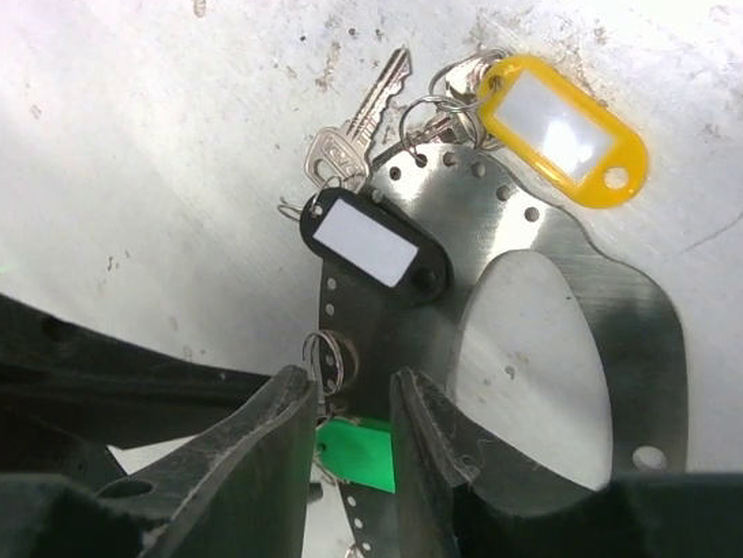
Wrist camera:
In a Cartesian frame with y pointing up over the image, would subtracting the y of the silver key at (340,145) from the y of the black-tagged key at (360,239) give a negative or positive number?
1) negative
2) positive
1
Which direction, right or left, must x grow across the image so that the green tag at (352,445) gets a smaller x than the yellow-tagged key at (573,141)?
1) right
2) left
1
A tight bounding box around the yellow-tagged key at (573,141) must grow to also include the silver key at (340,145). Which side edge has to be pushed outward, the right or left one?
1) right
2) left
2
